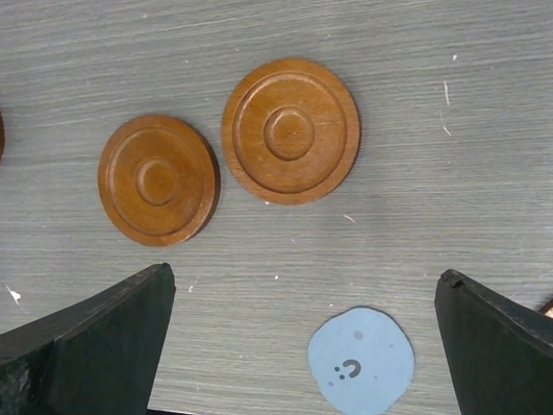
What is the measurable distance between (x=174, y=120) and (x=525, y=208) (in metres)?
0.274

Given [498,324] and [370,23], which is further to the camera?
[370,23]

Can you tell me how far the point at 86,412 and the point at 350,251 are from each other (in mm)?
268

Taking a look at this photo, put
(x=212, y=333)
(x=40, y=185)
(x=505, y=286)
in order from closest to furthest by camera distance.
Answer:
(x=505, y=286) → (x=212, y=333) → (x=40, y=185)

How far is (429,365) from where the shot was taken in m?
0.331

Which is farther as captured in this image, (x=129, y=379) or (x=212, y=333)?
(x=212, y=333)

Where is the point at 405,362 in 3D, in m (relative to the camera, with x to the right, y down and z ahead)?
(0.099, 0.119, 0.335)

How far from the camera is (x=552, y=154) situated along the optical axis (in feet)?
0.970

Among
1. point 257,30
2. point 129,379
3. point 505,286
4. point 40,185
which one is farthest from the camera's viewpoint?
point 40,185

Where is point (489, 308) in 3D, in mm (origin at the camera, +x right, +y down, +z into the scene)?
(51, 24, 103)

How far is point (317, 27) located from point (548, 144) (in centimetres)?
18.6

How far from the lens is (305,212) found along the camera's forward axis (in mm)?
354

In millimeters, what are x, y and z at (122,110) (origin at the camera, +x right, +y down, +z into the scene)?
(-131, -83, 398)

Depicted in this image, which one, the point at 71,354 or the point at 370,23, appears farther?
the point at 370,23

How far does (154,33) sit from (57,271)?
0.766 ft

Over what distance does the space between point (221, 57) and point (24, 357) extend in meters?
0.322

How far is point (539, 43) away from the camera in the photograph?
0.963 ft

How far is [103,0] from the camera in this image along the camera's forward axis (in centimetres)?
39.6

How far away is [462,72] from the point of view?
310 millimetres

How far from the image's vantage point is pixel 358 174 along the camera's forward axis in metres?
0.339

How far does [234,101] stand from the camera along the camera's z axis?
35.5 cm

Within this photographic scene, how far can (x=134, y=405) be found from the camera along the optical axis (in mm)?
120

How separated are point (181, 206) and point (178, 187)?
0.016m
